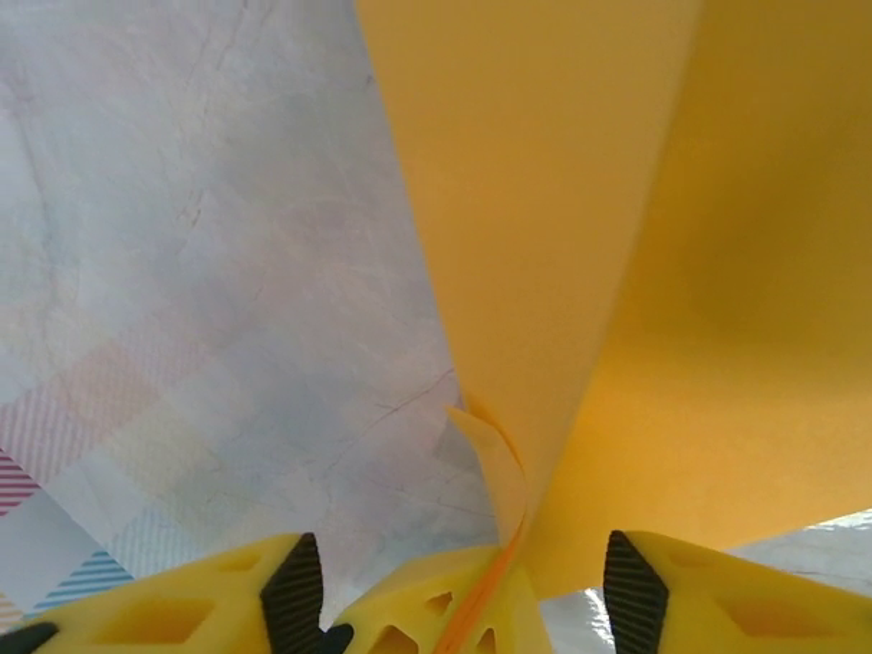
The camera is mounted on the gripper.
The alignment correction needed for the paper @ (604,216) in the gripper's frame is 1.0 inches right and 1.9 inches up.
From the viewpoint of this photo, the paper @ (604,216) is 4.0 inches away.
